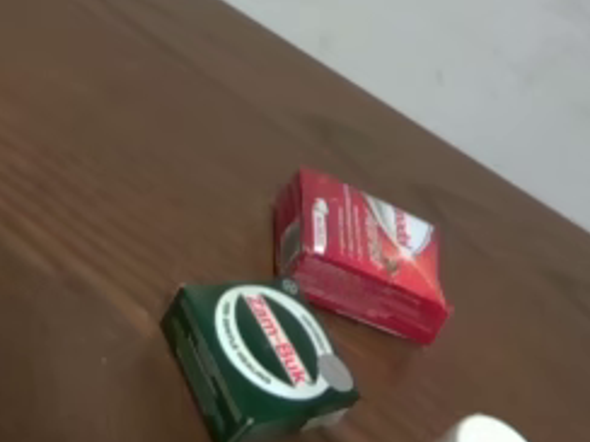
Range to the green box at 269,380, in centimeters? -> 30.1 cm
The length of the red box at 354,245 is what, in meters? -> 0.094 m
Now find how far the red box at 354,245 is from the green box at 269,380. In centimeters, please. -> 10.2 cm
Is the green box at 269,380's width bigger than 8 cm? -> no
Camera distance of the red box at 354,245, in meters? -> 0.385 m
